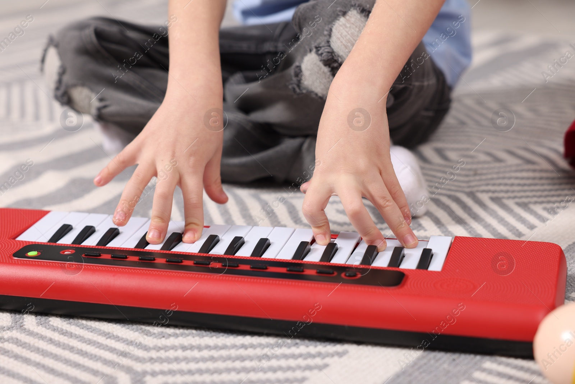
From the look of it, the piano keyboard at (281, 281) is 66 cm from the camera.
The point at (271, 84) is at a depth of 94 cm.
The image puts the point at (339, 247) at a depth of 71 cm.
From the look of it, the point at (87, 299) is 69 cm from the camera.
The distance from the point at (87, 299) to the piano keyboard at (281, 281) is 17 cm.
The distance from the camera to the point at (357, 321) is 64 cm.
